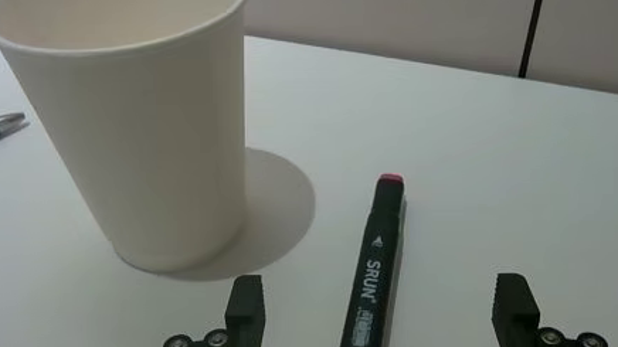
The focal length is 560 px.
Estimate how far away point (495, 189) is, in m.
0.286
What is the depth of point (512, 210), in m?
0.274
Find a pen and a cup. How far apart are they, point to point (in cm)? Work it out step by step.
Pen: pixel (362, 334), depth ≈ 20.0 cm
Cup: pixel (163, 148), depth ≈ 19.6 cm
Difference across the image ≈ 9.7 cm
Depth difference = 20.0 - 19.6 = 0.4 cm
Distance = √(difference across the image² + depth difference²) = √(9.7² + 0.4²) = 9.7 cm
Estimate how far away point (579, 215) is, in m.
0.271
